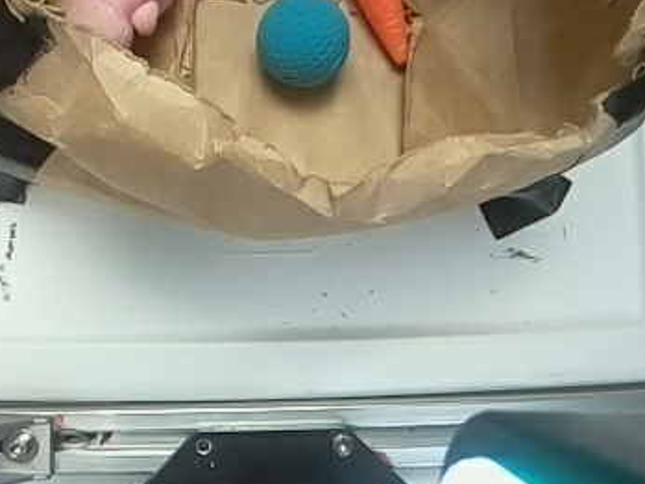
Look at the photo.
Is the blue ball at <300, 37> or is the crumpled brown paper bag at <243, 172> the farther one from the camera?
the blue ball

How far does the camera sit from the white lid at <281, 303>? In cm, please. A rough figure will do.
about 28 centimeters

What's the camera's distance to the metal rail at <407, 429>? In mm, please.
about 289 millimeters

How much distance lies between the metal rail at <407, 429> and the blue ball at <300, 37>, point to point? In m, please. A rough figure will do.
about 0.18 meters

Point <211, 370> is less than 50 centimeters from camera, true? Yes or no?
yes

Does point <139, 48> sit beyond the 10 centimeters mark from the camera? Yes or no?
yes

